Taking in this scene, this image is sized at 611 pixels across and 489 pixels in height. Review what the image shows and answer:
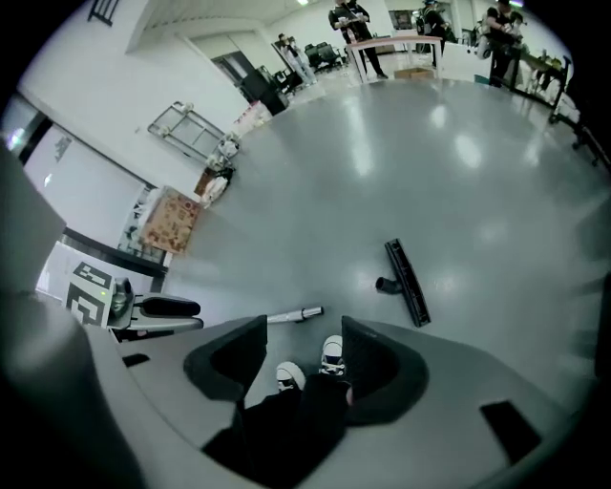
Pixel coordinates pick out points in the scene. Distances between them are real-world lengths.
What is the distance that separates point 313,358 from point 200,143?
7.883 ft

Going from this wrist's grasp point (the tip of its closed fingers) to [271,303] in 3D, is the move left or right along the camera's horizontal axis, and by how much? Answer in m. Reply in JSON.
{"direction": "left", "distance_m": 0.131}

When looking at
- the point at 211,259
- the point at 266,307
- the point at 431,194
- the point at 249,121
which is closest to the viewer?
the point at 431,194

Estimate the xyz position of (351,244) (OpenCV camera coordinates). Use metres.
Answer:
(0.167, -0.013, 0.493)

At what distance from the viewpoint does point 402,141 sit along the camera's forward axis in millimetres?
519

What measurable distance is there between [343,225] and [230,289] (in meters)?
0.660

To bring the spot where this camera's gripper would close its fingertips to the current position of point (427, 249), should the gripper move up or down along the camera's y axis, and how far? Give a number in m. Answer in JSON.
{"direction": "up", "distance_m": 0.050}

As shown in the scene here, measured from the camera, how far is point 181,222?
127.0cm

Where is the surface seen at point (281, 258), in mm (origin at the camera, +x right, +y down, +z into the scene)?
(-104, 43, 624)

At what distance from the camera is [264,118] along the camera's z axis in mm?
1632

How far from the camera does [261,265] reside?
0.665 m

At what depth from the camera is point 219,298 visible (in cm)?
74.4

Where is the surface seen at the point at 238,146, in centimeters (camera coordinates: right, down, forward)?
(-90.0, -138.2, 160.2)

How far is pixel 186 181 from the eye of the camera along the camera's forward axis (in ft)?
4.617

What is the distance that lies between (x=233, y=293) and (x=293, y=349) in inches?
16.95

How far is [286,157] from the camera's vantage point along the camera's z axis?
92.0cm

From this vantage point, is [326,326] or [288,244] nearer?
[326,326]

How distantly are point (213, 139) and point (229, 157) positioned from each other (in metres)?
0.391

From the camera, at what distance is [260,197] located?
0.881m

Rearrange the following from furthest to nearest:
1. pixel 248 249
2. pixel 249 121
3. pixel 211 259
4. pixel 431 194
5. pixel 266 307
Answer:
pixel 249 121, pixel 211 259, pixel 248 249, pixel 266 307, pixel 431 194

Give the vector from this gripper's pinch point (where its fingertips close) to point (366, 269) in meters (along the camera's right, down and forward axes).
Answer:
(0.206, 0.016, 0.336)

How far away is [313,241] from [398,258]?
316 millimetres

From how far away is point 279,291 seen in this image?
57.0cm

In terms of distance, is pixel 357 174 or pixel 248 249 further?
pixel 248 249

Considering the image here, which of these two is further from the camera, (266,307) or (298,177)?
(298,177)

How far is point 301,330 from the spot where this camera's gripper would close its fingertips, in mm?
440

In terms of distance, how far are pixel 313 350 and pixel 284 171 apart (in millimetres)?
967
